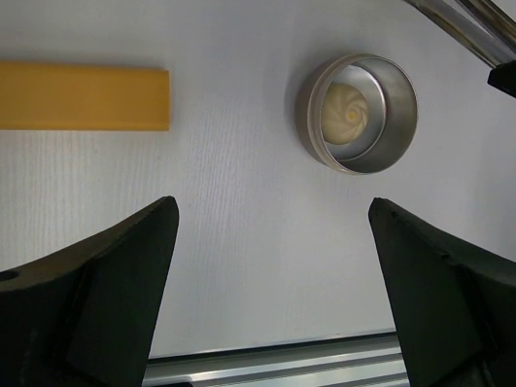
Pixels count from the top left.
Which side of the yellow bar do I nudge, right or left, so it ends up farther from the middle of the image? right
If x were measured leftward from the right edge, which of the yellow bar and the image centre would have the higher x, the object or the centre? the object
